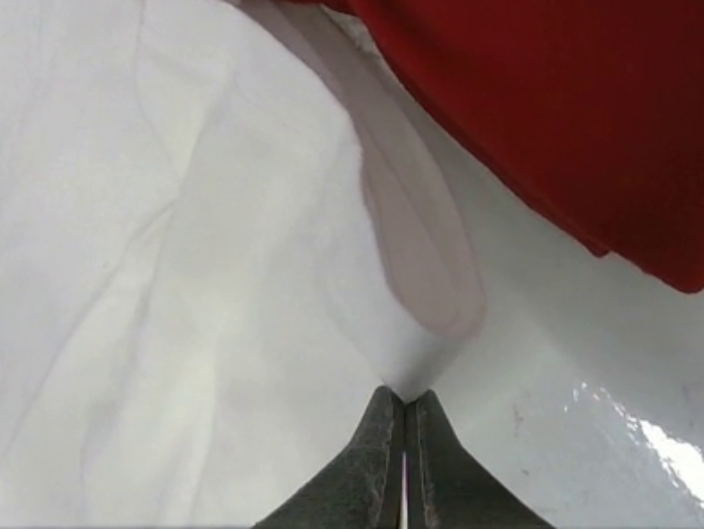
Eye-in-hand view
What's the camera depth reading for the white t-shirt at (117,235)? 27.2 cm
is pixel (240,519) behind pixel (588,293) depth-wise yes
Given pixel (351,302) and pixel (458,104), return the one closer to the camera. pixel (458,104)
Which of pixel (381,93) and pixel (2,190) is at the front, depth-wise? pixel (381,93)
